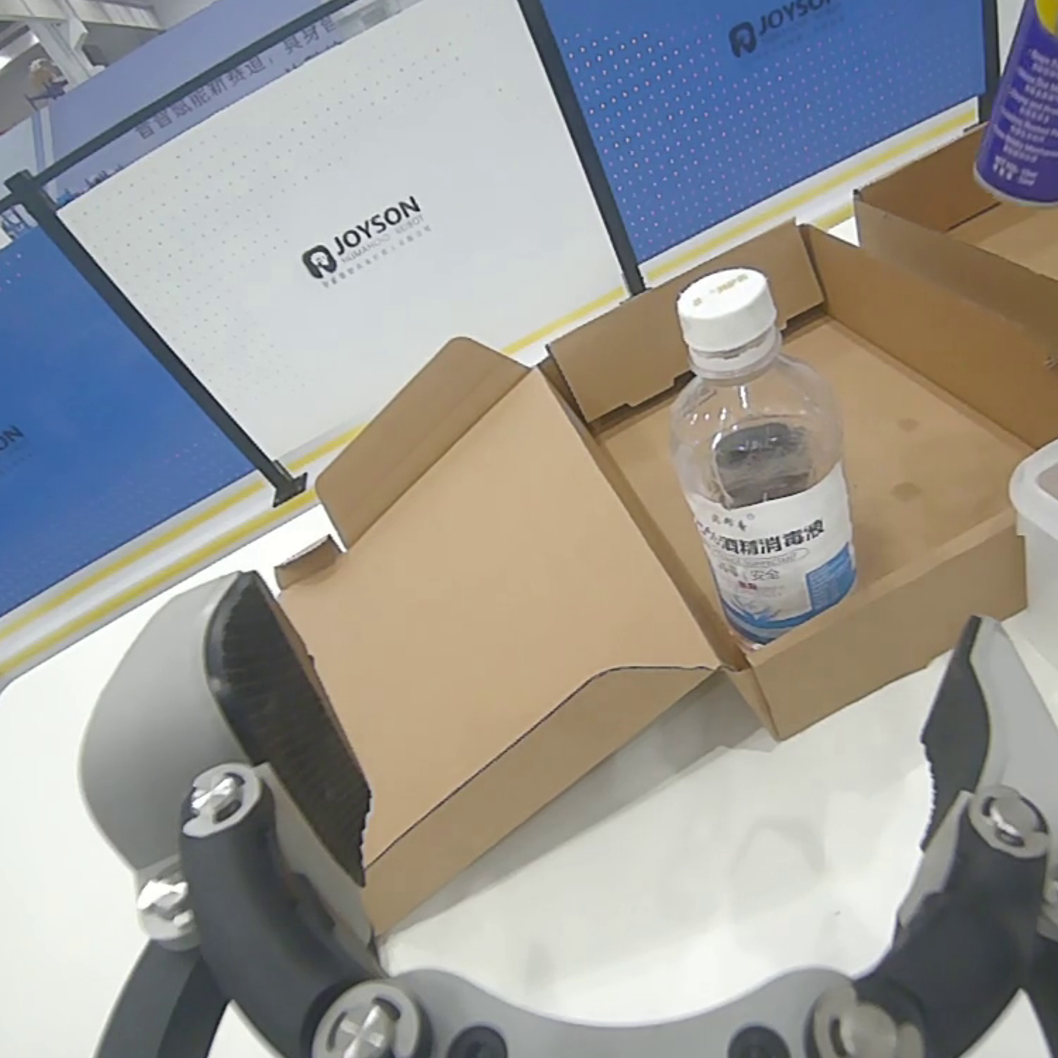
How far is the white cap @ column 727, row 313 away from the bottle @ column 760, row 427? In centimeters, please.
Around 4.2cm, point to point.
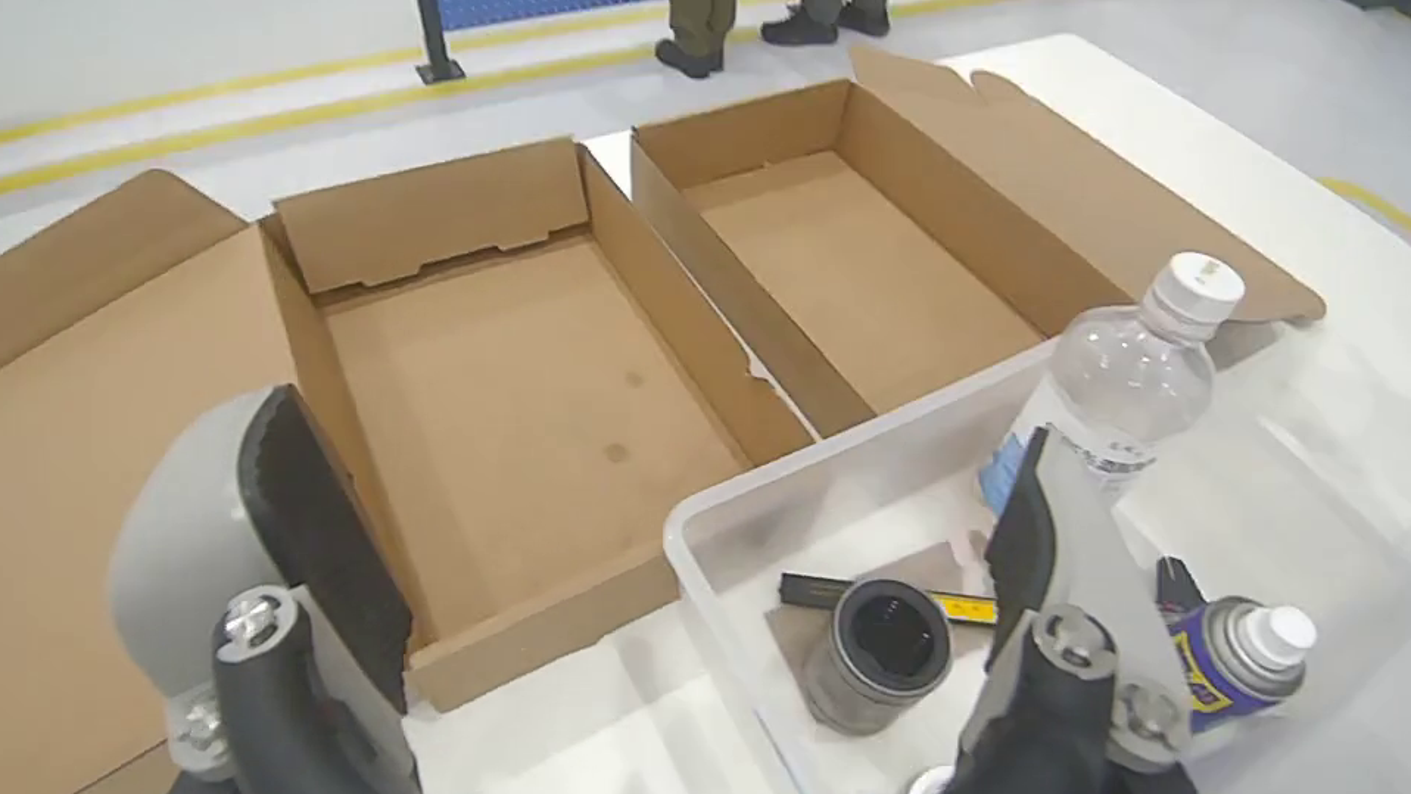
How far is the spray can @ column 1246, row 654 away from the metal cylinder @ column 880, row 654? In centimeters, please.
Around 13.9cm, point to point.
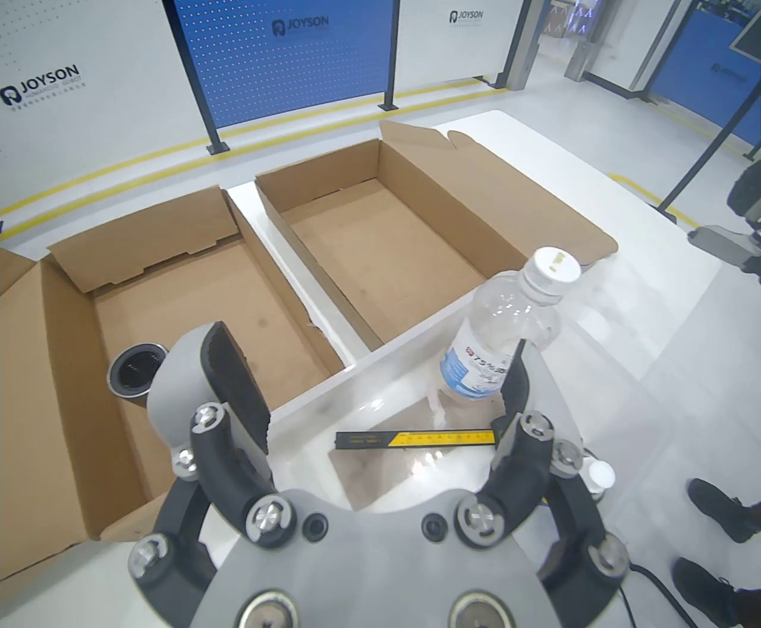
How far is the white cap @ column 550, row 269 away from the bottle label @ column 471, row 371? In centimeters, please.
Around 10.9cm, point to point.
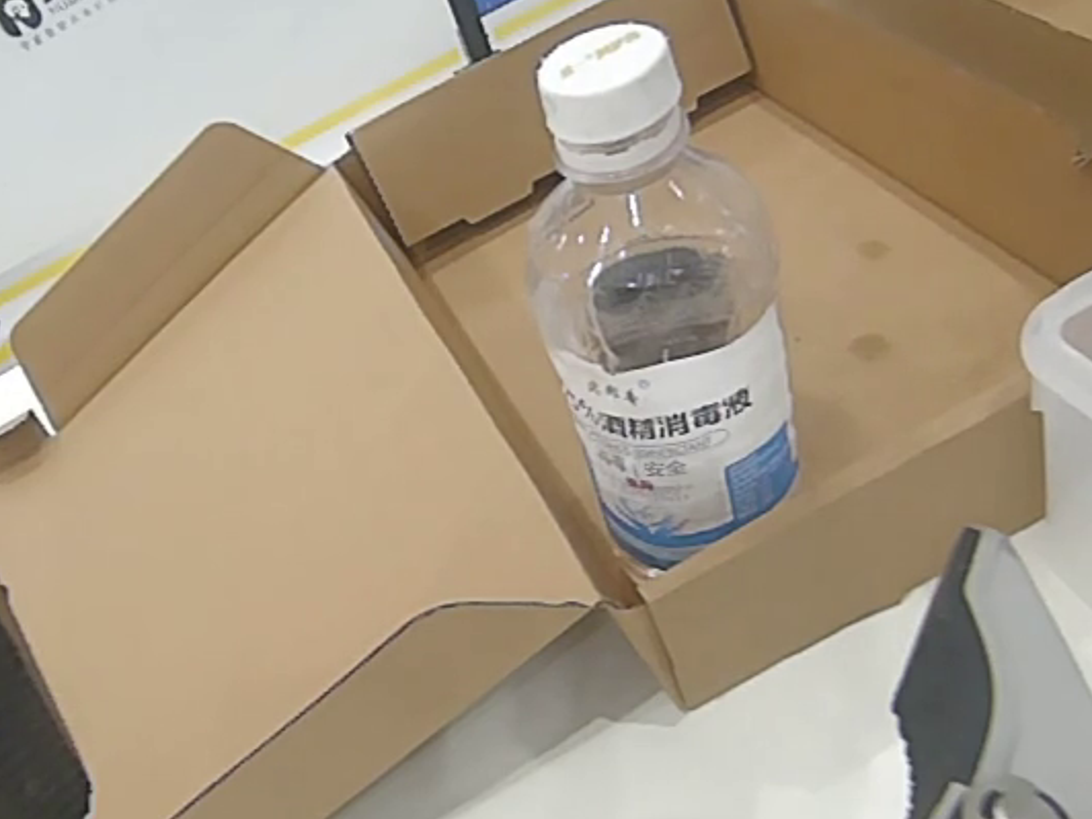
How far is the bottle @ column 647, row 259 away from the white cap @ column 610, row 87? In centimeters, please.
Around 4.2cm, point to point.
